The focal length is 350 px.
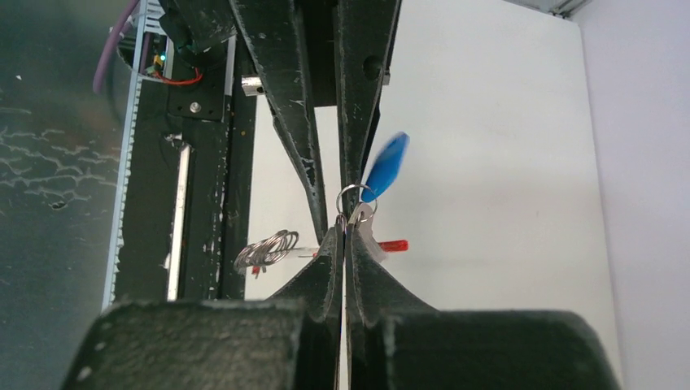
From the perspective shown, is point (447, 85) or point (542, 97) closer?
point (447, 85)

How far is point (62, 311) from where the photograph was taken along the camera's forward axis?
39.8 centimetres

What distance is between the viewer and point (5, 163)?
403mm

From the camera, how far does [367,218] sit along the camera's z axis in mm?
158

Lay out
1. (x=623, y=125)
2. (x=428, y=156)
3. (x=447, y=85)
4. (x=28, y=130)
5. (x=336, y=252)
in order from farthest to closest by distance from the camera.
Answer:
(x=623, y=125) → (x=447, y=85) → (x=428, y=156) → (x=28, y=130) → (x=336, y=252)

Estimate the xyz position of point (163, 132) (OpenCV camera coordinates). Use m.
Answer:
(-0.245, -0.084, 0.464)

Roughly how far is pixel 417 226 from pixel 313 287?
19.84 inches

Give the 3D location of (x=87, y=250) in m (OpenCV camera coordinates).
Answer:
(-0.312, 0.067, 0.416)

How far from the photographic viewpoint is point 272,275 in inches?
19.18

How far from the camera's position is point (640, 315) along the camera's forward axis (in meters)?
0.65

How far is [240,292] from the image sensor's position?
1.548 ft

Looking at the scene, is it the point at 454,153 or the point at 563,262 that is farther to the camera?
the point at 563,262

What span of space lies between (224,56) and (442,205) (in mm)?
413

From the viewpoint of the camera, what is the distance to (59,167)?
42.0 cm

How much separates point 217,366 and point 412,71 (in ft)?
2.13

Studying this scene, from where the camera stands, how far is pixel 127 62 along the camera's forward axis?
46.7 cm

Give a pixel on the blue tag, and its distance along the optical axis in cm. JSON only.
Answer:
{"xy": [387, 166], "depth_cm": 15.6}

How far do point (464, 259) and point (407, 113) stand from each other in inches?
10.54
